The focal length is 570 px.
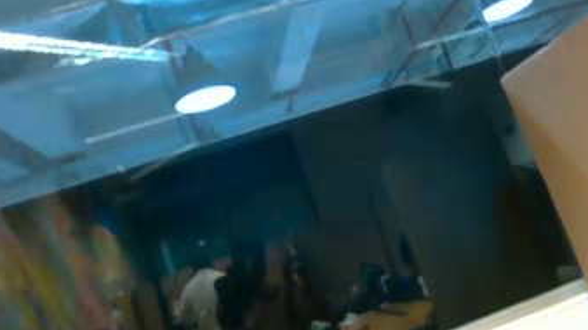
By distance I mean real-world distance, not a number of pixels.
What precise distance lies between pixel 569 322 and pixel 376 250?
50.2cm

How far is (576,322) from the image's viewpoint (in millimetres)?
921

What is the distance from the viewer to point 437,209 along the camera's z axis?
1.334 m

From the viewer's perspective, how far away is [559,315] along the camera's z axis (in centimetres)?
92.2

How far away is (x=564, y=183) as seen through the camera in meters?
0.906

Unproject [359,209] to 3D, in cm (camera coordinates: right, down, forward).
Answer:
(16.2, 10.9, 137.9)

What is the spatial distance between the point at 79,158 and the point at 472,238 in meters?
0.991

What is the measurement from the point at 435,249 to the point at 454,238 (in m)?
0.054

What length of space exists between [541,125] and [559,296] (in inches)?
11.63

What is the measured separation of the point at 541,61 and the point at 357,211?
63.0 cm

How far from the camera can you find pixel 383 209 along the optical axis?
136.7 cm

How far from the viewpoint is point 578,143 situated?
0.840 meters

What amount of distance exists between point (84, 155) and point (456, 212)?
3.080ft

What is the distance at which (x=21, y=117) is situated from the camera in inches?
58.28

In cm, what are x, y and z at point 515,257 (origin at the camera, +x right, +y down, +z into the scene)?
(47.1, 19.7, 116.9)

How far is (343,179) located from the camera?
140.2 centimetres

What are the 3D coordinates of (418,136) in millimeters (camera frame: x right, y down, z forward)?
(316, -72, 1420)

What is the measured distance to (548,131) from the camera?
2.955ft
